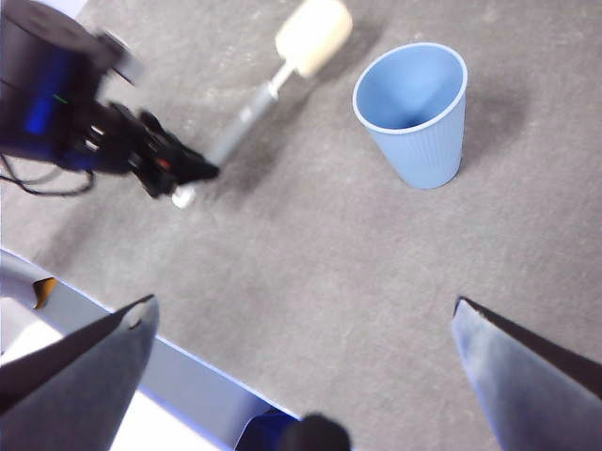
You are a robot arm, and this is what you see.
Input: Which direction, right or left, do you sweep the grey handle to get it farther from the gripper, as the camera sees it?
Output: left
Input: If the image is cropped to the columns between its left edge and the grey handle's center, is the cup's center inside the crop?
Output: no
Input: If a marble started at the cup and rolled straight toward the right edge of the photo, would it cross the photo's centre line?
Output: no
